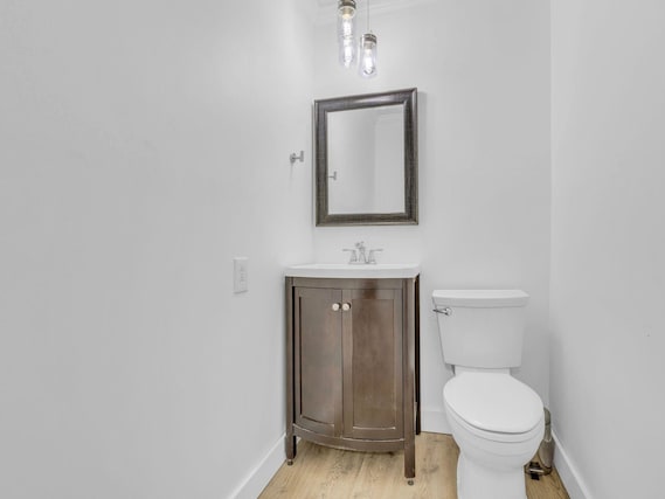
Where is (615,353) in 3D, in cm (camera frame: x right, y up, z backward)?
(88, -32, -109)

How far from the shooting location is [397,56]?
2.06 metres

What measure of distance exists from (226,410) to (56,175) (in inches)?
36.4

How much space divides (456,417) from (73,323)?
3.91 feet

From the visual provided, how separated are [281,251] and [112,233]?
0.94 metres

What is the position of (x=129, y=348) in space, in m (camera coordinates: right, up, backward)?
(-0.50, -0.24, -0.90)

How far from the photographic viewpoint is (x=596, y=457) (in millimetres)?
1208

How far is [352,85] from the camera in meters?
2.15

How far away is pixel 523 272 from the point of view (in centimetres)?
187

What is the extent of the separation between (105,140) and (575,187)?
1.65m

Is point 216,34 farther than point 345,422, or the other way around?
point 345,422

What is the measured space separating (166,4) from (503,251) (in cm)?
177

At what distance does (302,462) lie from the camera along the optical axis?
173 centimetres

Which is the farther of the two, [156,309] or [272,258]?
[272,258]

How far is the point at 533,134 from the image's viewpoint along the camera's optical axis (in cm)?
185

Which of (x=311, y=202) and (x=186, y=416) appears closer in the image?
(x=186, y=416)

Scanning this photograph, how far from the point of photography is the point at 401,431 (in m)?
1.57

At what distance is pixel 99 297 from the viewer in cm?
83

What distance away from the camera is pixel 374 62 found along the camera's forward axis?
1804 mm

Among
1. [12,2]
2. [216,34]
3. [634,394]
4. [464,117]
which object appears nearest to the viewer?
[12,2]

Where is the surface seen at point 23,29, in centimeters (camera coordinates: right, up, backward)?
(-57, 41, -69)

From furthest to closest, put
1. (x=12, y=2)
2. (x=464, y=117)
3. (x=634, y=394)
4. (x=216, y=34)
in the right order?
(x=464, y=117)
(x=216, y=34)
(x=634, y=394)
(x=12, y=2)

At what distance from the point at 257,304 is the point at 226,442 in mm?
512
